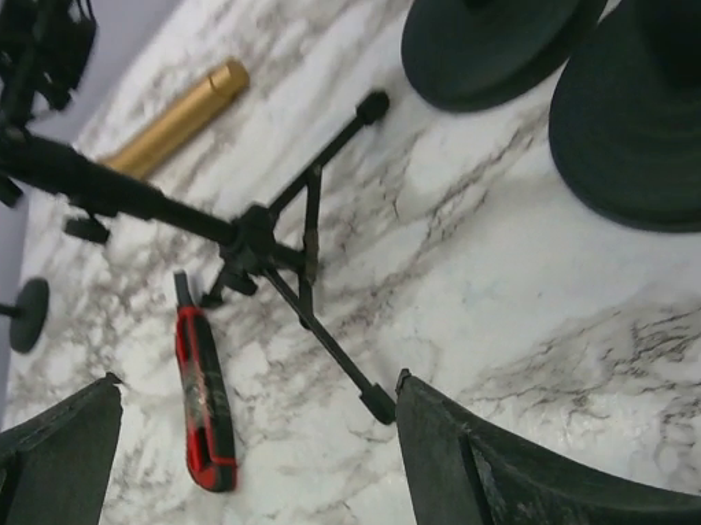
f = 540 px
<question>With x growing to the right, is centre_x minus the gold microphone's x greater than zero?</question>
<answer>Yes.</answer>
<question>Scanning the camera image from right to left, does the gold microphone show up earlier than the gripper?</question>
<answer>No.</answer>
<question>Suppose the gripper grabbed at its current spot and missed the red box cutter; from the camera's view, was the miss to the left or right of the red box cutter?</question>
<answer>Right.</answer>
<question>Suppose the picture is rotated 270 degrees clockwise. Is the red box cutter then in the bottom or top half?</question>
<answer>Bottom.</answer>
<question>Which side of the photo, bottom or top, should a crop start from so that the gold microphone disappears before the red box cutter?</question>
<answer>Top.</answer>
